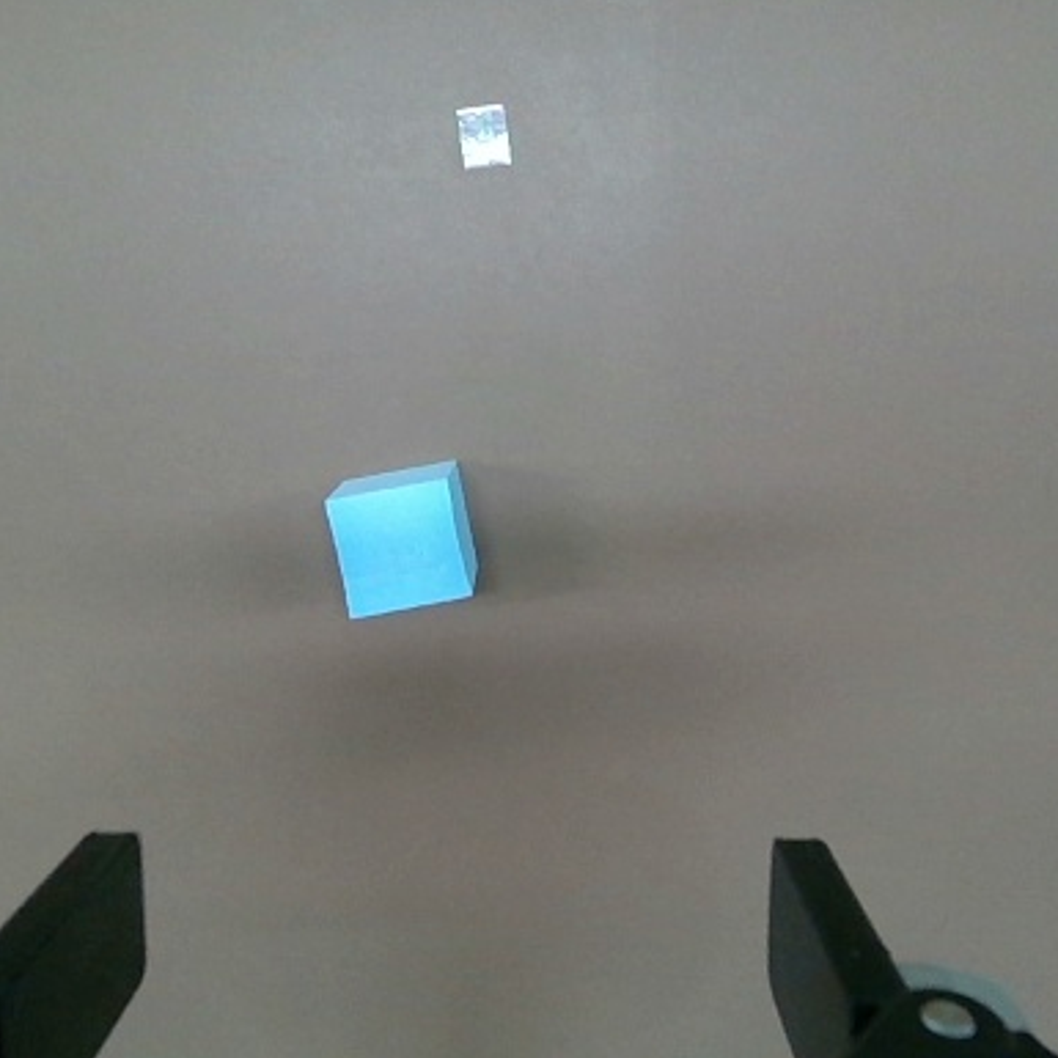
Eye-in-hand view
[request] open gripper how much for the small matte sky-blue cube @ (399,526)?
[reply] About 2.6 inches.
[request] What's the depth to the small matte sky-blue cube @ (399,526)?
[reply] About 20.1 inches.
